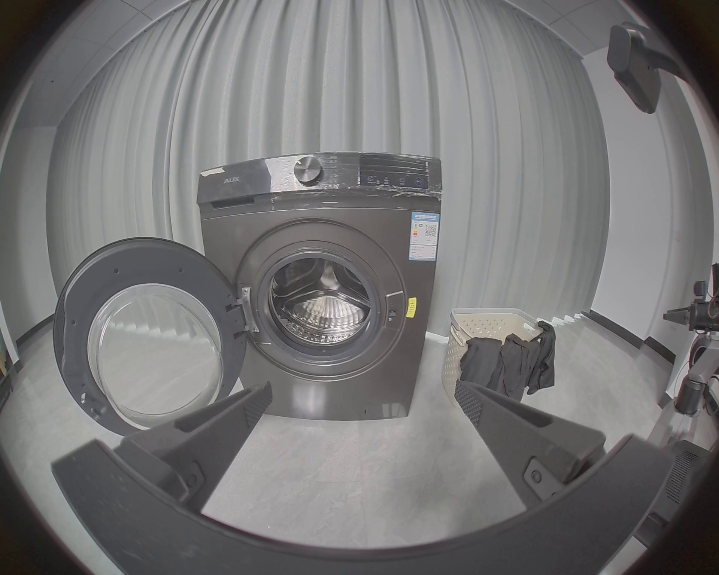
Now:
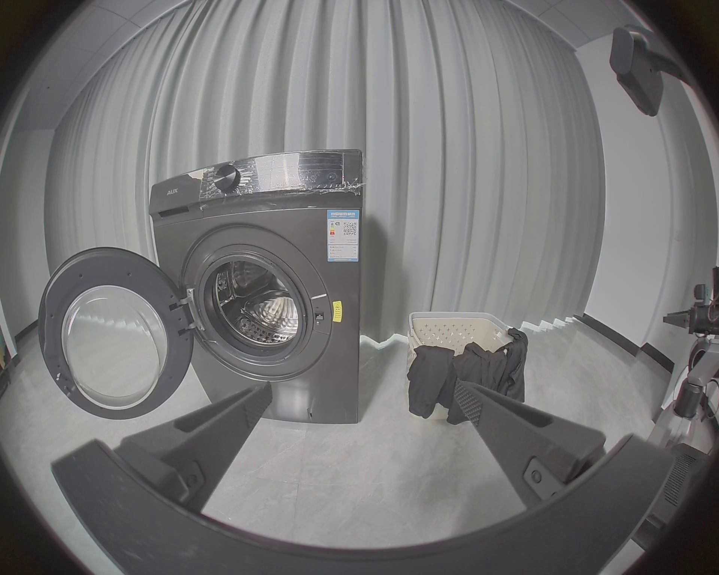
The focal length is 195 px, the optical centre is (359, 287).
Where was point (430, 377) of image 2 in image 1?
[482, 366]
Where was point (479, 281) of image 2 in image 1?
[501, 279]
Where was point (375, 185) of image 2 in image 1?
hidden
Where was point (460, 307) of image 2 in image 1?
[483, 304]
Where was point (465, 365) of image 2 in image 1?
[509, 354]
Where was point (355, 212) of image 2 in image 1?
[436, 216]
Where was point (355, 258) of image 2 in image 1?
[433, 258]
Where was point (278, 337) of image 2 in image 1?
[332, 337]
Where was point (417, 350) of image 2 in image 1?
[469, 342]
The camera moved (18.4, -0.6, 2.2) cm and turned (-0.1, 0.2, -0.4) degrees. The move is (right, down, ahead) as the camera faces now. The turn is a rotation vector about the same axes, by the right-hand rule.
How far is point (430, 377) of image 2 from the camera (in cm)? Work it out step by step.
Same point in image 1: (482, 366)
Lens distortion: too large to triangulate
Depth ≈ 50.1 cm
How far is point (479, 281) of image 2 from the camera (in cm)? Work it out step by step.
Same point in image 1: (501, 279)
Lens distortion: too large to triangulate
Depth ≈ 104.5 cm
